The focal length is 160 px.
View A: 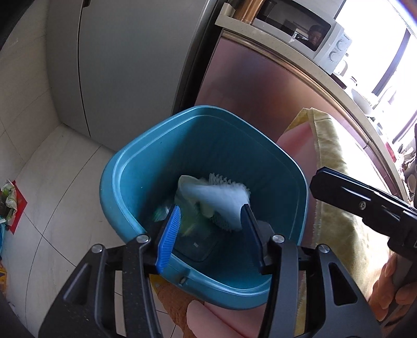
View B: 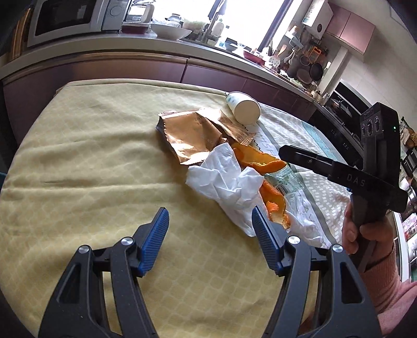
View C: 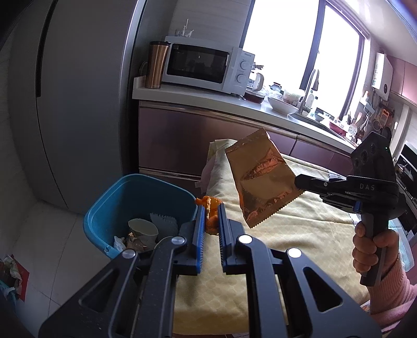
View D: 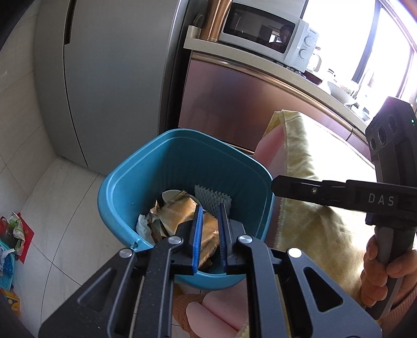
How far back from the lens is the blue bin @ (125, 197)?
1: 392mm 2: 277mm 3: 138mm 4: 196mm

4: 196mm

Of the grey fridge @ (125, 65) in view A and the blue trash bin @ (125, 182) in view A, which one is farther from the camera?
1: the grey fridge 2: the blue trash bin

1: the grey fridge

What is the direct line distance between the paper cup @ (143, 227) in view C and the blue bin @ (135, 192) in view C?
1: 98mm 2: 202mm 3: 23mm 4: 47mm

1: 98mm

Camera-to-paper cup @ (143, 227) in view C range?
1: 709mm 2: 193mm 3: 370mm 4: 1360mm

3: 370mm

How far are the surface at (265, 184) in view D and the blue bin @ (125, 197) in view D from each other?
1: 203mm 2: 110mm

1: 203mm

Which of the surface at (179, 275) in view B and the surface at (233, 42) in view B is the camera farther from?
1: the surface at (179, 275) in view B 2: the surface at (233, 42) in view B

2: the surface at (233, 42) in view B

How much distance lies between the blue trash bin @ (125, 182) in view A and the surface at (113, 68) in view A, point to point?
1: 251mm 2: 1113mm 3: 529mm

3: 529mm

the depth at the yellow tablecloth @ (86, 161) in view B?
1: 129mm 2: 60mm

1: 129mm

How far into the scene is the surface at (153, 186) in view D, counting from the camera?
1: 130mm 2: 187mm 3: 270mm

3: 270mm

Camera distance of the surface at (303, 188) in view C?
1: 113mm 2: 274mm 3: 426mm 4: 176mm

4: 176mm

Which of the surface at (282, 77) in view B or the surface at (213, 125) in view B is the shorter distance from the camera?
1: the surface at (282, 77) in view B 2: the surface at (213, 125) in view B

2: the surface at (213, 125) in view B

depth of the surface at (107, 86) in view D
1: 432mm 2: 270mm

1: 432mm

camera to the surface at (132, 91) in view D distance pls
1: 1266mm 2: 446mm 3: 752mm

2: 446mm

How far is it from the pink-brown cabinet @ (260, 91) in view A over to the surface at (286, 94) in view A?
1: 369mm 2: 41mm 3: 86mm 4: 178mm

3: 86mm

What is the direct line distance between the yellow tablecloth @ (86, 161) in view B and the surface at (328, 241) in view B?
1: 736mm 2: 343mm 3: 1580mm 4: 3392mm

2: 343mm

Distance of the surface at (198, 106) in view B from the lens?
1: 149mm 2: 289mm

2: 289mm

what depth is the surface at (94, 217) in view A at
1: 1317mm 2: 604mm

2: 604mm

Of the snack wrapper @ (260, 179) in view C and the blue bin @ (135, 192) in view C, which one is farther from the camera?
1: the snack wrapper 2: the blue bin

2: the blue bin

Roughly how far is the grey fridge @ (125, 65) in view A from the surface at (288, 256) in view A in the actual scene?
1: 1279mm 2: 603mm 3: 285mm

2: 603mm

